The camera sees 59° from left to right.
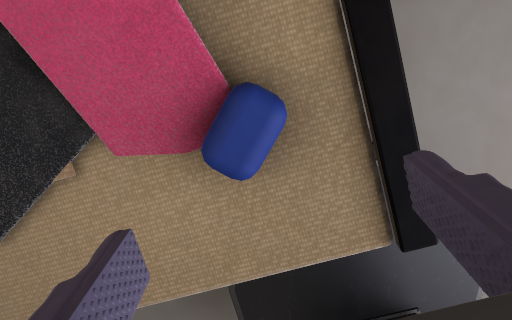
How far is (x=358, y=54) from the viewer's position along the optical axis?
42.2cm

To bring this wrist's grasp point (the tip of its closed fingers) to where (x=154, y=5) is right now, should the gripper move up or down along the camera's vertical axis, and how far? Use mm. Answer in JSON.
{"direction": "up", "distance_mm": 152}

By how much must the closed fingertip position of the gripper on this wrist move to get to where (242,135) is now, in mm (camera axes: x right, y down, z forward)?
(-18, -46, 226)

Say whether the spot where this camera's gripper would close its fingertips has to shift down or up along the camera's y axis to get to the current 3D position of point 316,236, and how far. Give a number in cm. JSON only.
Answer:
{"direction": "down", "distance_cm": 5.8}

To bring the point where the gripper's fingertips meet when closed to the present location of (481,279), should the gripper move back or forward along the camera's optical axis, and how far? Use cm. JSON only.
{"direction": "back", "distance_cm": 6.0}

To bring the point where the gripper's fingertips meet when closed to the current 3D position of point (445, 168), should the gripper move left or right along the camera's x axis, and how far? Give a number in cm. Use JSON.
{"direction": "right", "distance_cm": 5.6}

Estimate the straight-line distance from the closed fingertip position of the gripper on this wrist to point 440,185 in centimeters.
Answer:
6.9

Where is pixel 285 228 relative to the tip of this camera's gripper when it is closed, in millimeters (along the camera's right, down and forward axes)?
(25, 49, 302)

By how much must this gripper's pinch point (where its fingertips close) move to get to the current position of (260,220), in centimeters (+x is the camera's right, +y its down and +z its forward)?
(-0.1, 4.0, 30.0)

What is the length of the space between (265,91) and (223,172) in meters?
0.084

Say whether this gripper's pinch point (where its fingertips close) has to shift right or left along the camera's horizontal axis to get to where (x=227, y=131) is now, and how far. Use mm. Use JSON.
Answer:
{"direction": "left", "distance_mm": 32}

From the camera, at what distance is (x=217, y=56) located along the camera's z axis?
0.441 m

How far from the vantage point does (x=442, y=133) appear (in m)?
1.206

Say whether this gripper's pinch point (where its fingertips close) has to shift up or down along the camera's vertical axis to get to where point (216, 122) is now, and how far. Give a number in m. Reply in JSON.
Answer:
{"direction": "up", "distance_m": 0.058}

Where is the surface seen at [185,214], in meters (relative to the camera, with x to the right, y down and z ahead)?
(-0.075, 0.058, 0.484)

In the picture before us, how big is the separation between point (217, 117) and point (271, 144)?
0.055m

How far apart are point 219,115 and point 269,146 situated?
0.177ft

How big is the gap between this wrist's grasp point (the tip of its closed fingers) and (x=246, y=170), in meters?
0.237

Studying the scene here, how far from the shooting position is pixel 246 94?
0.404 metres

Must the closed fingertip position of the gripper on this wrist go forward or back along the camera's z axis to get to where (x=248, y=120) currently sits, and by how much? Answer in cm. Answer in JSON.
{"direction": "forward", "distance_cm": 22.2}
